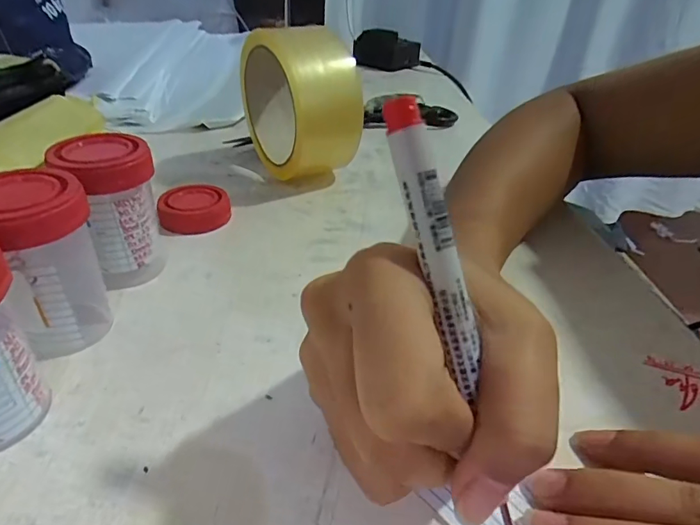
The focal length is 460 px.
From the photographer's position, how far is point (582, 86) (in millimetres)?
306

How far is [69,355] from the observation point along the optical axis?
0.194m

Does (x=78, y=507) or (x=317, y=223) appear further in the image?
(x=317, y=223)

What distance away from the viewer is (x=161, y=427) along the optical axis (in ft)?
0.550

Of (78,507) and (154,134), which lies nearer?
(78,507)

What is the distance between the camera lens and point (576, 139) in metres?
0.290

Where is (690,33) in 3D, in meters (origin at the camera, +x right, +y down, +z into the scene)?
(0.694, -0.468, 0.955)

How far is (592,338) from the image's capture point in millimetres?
218

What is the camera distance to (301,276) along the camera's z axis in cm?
24.8

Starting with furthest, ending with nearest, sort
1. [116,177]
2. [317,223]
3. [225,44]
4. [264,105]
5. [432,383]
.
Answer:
[225,44] > [264,105] > [317,223] > [116,177] > [432,383]

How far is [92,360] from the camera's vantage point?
19.2cm

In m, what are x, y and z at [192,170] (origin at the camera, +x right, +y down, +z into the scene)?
(-0.123, -0.072, 0.358)

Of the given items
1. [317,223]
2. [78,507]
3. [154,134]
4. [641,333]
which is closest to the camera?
[78,507]

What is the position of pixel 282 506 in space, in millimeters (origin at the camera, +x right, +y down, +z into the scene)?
(-22, 78, 147)

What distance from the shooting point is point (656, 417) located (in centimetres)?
18.4

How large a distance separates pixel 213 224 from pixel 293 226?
4.9cm

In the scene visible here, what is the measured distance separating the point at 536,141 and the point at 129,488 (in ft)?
0.922

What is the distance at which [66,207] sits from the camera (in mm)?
171

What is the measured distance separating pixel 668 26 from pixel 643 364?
1006mm

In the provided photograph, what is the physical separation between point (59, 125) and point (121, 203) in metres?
0.174

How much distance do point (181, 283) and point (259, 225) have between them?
0.225 ft

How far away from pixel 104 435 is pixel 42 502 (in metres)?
0.026

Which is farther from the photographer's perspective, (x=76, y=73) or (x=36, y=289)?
(x=76, y=73)
